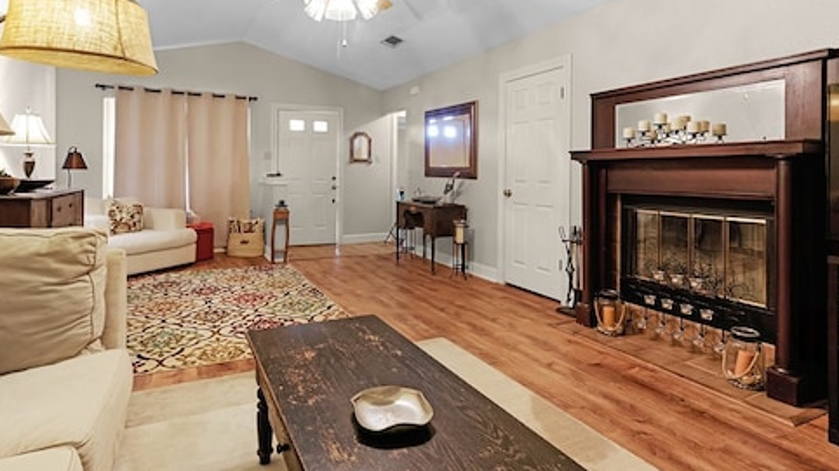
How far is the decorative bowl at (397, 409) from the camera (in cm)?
131.0
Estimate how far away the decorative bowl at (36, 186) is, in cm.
328.9
